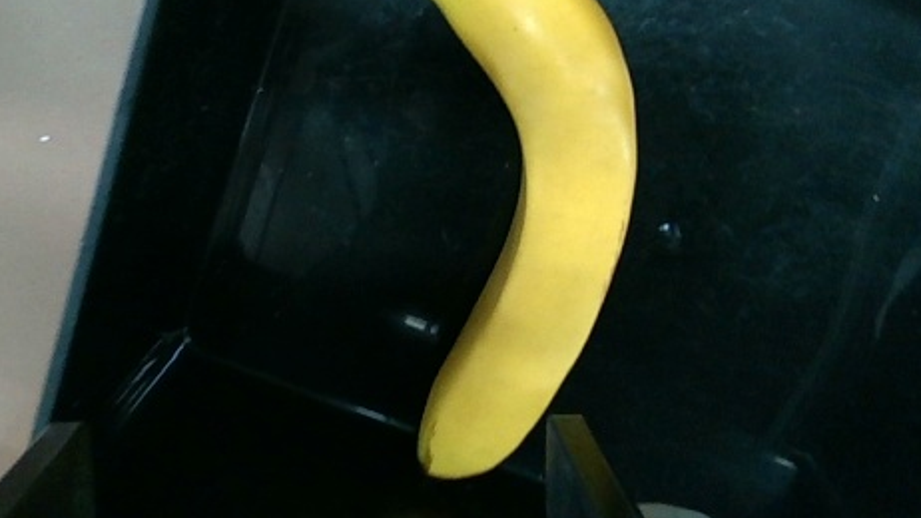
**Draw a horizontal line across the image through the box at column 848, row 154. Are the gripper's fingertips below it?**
Yes.

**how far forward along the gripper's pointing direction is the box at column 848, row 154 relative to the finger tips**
Roughly 9.1 cm.

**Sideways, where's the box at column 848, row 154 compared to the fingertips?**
Right by 16.5 cm.

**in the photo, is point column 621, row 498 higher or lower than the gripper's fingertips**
Lower.

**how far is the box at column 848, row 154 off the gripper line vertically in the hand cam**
Up by 5.1 cm.

